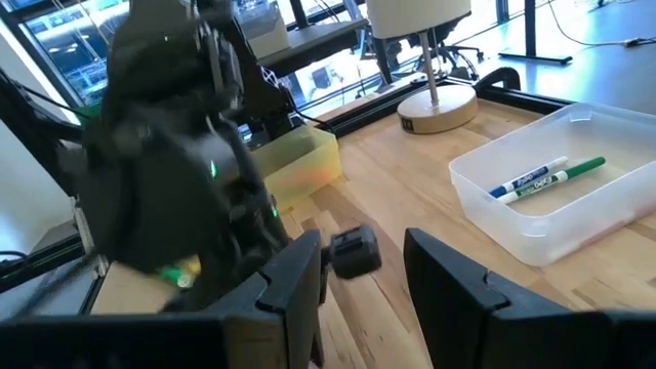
The correct sideways move for the gripper to avoid the green marker near (566, 174) is to the left.
In this picture, the yellow bin near (299, 164) is positioned, with respect to the blue marker near (536, 173), to the left.
